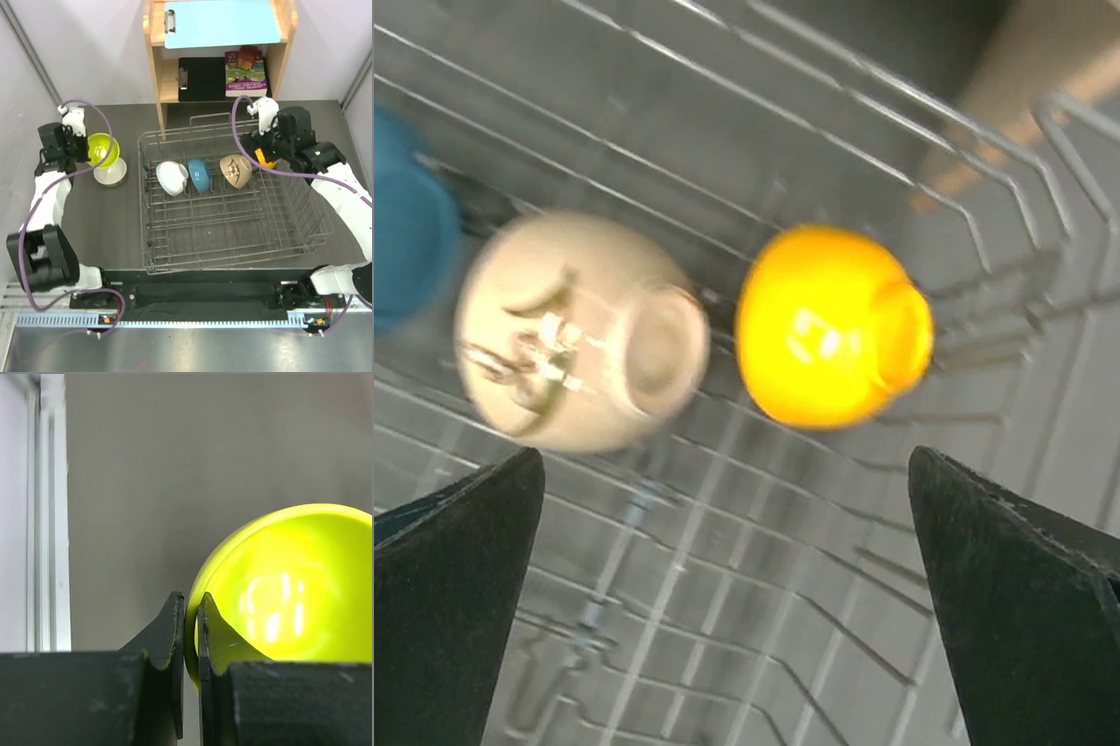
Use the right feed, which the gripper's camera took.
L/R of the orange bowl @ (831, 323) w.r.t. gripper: Right
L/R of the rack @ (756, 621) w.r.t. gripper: Right
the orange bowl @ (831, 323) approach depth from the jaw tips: 12 cm
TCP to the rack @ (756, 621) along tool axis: 5 cm
